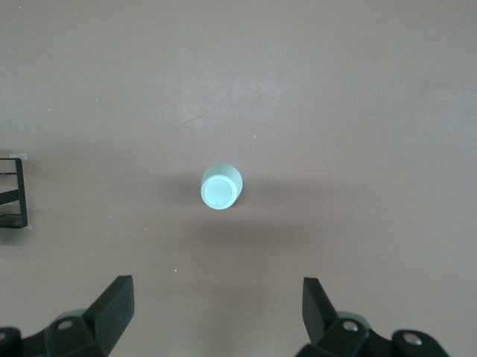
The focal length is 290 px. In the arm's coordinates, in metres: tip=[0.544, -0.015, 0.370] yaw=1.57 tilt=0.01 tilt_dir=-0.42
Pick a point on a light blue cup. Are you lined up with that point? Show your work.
Light blue cup: at (222, 184)
Going straight down, the gripper lands at: (232, 194)
Offset right in the image: about -0.016 m
Offset up in the image: about 0.016 m
Image right, in the arm's axes = (cos(yaw), sin(yaw)) = (cos(1.57), sin(1.57)) = (0.001, 1.000)
Image up, in the arm's axes = (-sin(yaw), cos(yaw)) = (-1.000, 0.001)
Move = offset right * image right + offset up * image up = -0.016 * (0.001, 1.000) + 0.016 * (-1.000, 0.001) = (-0.016, -0.016) m
New position = tip + move = (0.544, -0.015) + (-0.016, -0.016) = (0.528, -0.031) m
Length of the move = sqrt((-0.016)^2 + (-0.016)^2) = 0.023 m
Lined up (within 0.02 m)? 0.023 >= 0.02, so no
